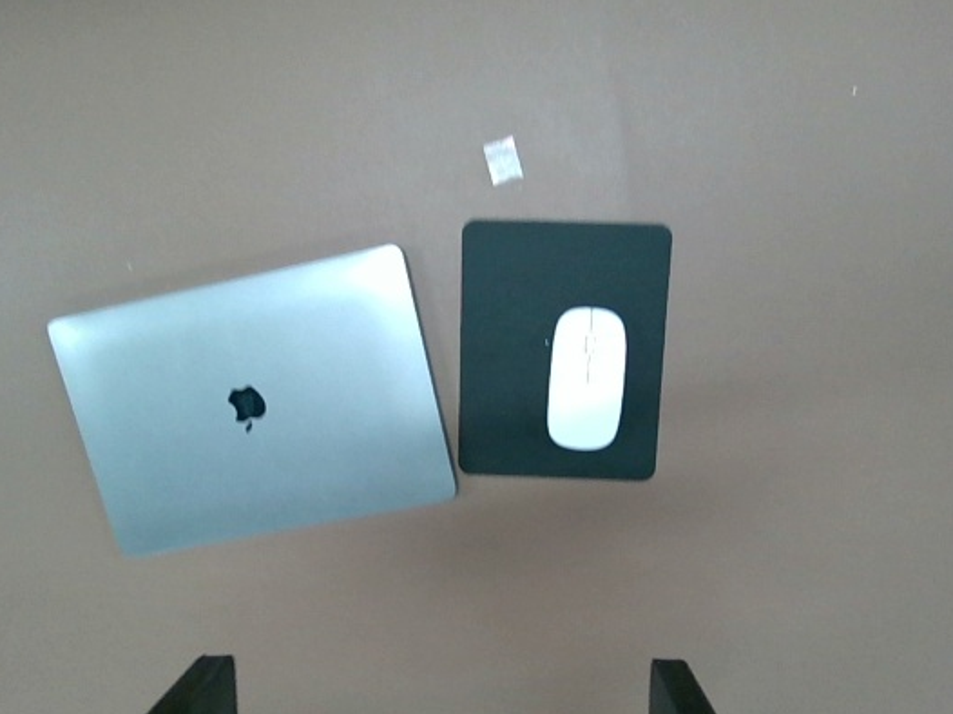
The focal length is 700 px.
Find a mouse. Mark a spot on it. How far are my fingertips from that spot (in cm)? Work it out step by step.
Where the fingertips would meet: at (445, 675), depth ≈ 16.4 cm
Mouse: at (586, 374), depth ≈ 56.3 cm
Forward = object depth - fingertip depth = 56.3 - 16.4 = 39.9 cm
Right of the fingertips ≈ 8.8 cm
Down from the fingertips ≈ -9.1 cm
Straight-line distance = √(forward² + right² + down²) = √(39.9² + 8.8² + (-9.1)²) = 41.9 cm
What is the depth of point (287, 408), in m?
0.570
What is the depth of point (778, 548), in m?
0.583
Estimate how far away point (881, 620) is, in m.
0.591
